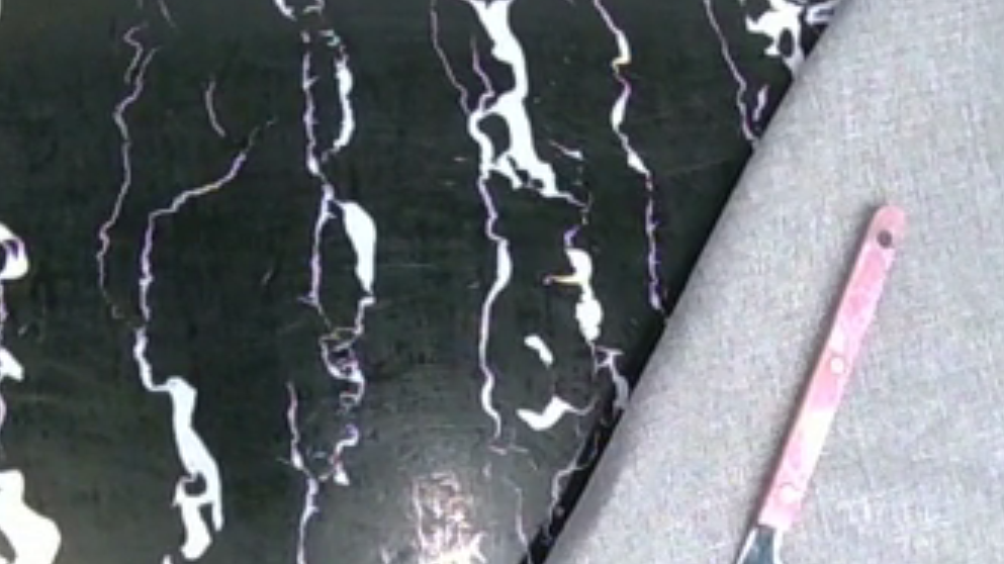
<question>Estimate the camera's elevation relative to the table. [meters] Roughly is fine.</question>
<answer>0.36 meters</answer>
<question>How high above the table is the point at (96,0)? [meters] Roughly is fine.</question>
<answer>0.00 meters</answer>
